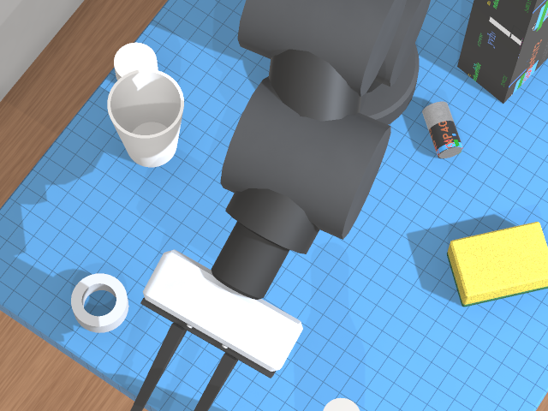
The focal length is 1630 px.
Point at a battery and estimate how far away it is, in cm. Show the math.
Pixel: (443, 130)
Endpoints: (433, 104), (452, 156)
Size in the image = √((452 - 433)² + (156 - 104)²) = 55 px
True size ≈ 5.4 cm
Depth = focal length · true size / size in the image = 1630 · 5.4 / 55 = 160.0 cm
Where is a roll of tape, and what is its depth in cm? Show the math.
Pixel: (92, 287)
Endpoints: (90, 275), (109, 331)
Size in the image = √((109 - 90)² + (331 - 275)²) = 59 px
True size ≈ 5.5 cm
Depth = focal length · true size / size in the image = 1630 · 5.5 / 59 = 151.9 cm
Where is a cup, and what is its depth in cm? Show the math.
Pixel: (147, 115)
Endpoints: (118, 132), (183, 99)
Size in the image = √((183 - 118)² + (132 - 99)²) = 73 px
True size ≈ 6.8 cm
Depth = focal length · true size / size in the image = 1630 · 6.8 / 73 = 151.8 cm
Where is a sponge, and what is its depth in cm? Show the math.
Pixel: (499, 264)
Endpoints: (492, 231), (507, 296)
Size in the image = √((507 - 492)² + (296 - 231)²) = 67 px
True size ≈ 6.2 cm
Depth = focal length · true size / size in the image = 1630 · 6.2 / 67 = 150.8 cm
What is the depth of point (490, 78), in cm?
158.5
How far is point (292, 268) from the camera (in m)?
1.539
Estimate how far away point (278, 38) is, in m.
1.299
